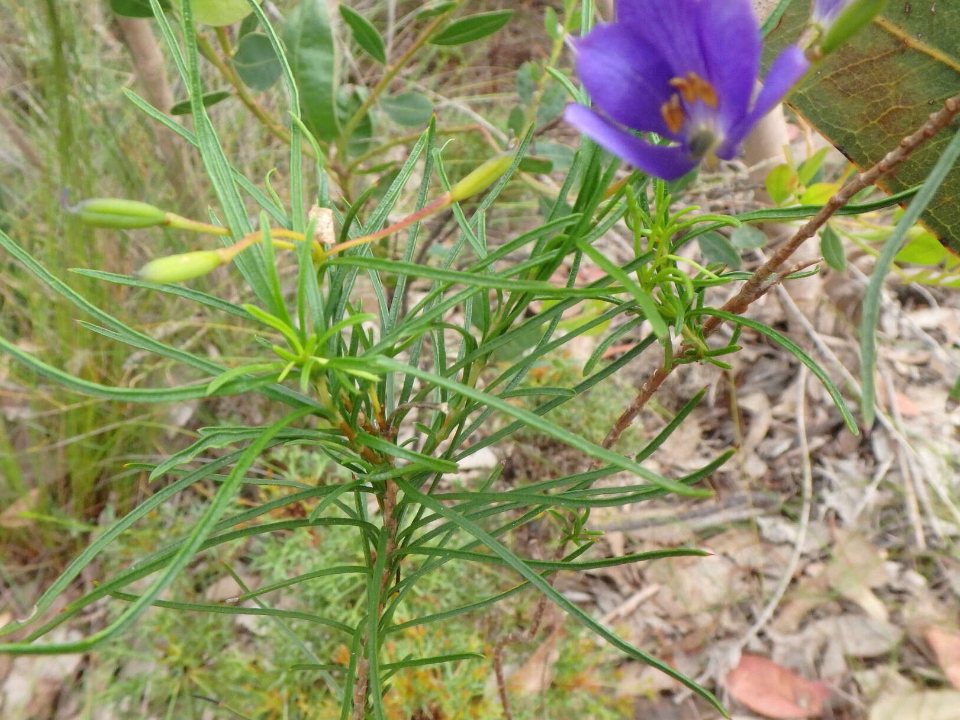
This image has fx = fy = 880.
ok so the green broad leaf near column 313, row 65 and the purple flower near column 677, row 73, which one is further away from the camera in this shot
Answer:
the green broad leaf
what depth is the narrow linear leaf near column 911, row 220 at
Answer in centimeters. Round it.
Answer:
9 cm
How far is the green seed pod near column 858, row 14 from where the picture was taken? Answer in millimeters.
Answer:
81 mm
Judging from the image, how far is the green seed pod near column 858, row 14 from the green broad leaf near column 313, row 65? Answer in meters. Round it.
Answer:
0.16 m
